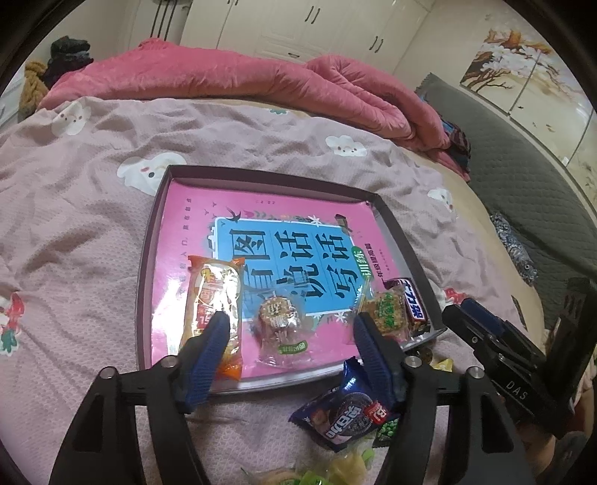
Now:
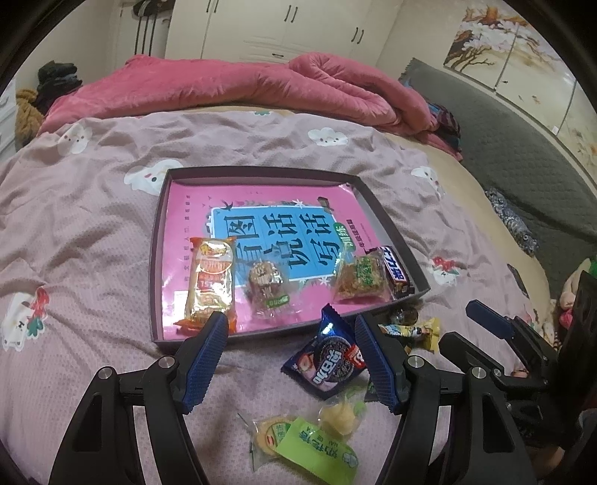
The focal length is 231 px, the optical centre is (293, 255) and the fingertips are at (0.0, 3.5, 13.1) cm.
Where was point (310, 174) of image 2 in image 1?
[328, 187]
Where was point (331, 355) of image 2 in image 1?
[350, 411]
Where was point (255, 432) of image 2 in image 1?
[257, 483]
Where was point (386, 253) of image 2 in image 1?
[406, 287]
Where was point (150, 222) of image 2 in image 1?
[141, 229]
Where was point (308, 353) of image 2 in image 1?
[325, 408]
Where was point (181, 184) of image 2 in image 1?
[182, 184]
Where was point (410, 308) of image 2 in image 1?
[425, 349]
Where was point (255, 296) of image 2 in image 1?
[266, 338]
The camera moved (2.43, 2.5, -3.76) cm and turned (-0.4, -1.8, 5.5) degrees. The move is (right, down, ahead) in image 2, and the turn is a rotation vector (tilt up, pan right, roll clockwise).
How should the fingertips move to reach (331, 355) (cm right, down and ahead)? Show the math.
Match in image 1: (350, 411)
Lens distortion: too large to triangulate
Depth ≈ 16.9 cm
Right of the camera ≈ 3.0 cm
Down from the camera ≈ 7.9 cm
From the fingertips = (right, down, depth) - fingertips = (3.0, 7.9, 16.9) - (0.0, 3.5, 13.1) = (3.0, 4.4, 3.8) cm
Would the fingertips close on that exact spot? no
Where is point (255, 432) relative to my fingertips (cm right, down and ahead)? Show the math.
Match in image 1: (257, 483)
Lens distortion: too large to triangulate
Depth ≈ 13.1 cm
Right of the camera ≈ -2.9 cm
Down from the camera ≈ 13.0 cm
From the fingertips = (right, down, depth) - fingertips = (-2.9, 13.0, 13.1) - (0.0, 3.5, 13.1) = (-2.9, 9.5, 0.0) cm
Would the fingertips close on that exact spot? no
